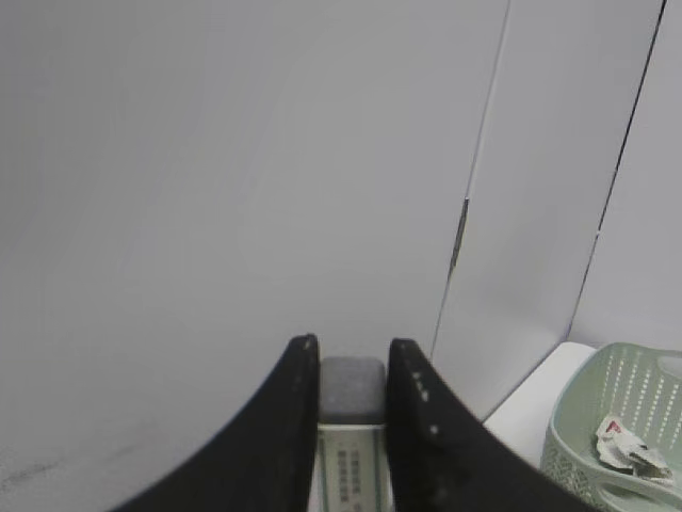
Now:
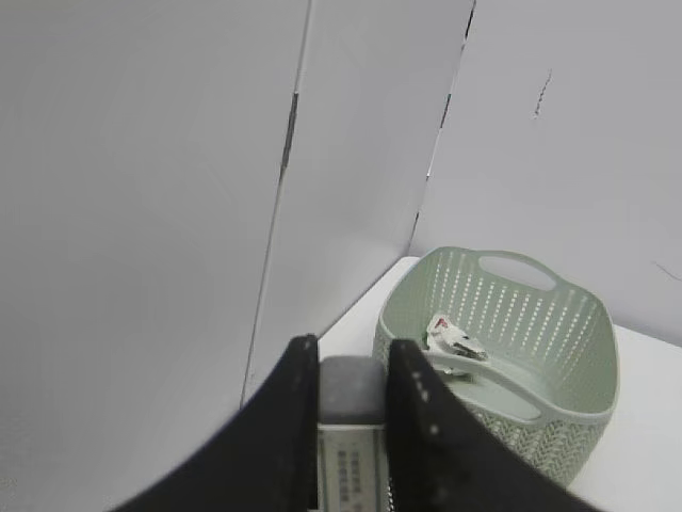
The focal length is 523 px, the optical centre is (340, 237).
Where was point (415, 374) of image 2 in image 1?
on the gripper
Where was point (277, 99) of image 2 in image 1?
[450, 207]
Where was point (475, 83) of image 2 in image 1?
[649, 162]
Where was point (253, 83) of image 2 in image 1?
[430, 197]
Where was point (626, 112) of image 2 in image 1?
out of view
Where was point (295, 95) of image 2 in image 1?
[466, 200]
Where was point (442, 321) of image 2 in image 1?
[615, 425]
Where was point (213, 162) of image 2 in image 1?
[393, 270]
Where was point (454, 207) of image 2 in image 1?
[624, 292]
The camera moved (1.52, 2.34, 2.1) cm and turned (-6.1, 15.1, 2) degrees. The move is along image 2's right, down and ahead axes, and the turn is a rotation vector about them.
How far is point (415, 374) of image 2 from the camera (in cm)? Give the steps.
In image 1: it moves with the camera, so can't triangulate
Estimated depth ≈ 9.8 cm
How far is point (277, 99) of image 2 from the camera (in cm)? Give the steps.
In image 1: (450, 207)
Lens distortion: small
Without the rotation = (450, 207) rotated by (6.1, -15.1, -2) degrees = (309, 150)
Disparity in y = 150 − 99 = 51 px
Pixels from centre = 150 − 237 = -87 px
Depth = (focal length × move down − pixels from centre × move ahead) ÷ disparity = (523 × 2.34 − (-87) × 2.1) ÷ 51 = (1223.82 − (-182.7)) ÷ 51 = 1406.52 ÷ 51 = 27.6 cm
